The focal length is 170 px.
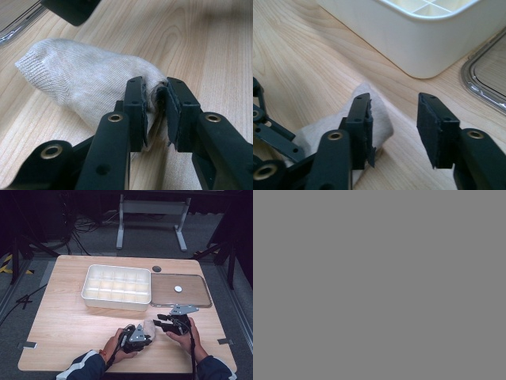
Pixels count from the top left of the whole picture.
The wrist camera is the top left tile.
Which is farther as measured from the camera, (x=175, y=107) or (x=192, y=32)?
(x=192, y=32)

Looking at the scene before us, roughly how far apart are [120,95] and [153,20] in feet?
0.40

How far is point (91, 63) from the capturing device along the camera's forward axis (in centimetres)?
10.8

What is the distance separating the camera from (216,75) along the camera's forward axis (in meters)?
0.13

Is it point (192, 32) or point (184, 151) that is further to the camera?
point (192, 32)

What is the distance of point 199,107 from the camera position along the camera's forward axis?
0.241 ft

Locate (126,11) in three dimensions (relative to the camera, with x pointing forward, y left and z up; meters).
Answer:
(0.201, 0.000, 0.098)

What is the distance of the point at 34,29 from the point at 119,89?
0.15 metres

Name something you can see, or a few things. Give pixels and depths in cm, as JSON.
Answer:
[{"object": "beige sock", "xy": [81, 85], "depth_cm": 10.2}]

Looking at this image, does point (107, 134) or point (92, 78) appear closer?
point (107, 134)

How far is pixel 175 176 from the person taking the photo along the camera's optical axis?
0.10 metres

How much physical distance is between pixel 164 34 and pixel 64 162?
15.2 cm

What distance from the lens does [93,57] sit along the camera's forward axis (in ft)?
0.36

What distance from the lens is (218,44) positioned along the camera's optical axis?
154 millimetres

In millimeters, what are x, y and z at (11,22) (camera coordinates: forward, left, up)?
(203, 128, 81)

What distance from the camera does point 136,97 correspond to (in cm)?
8.0

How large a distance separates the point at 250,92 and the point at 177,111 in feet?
0.28

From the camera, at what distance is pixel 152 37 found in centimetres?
17.0
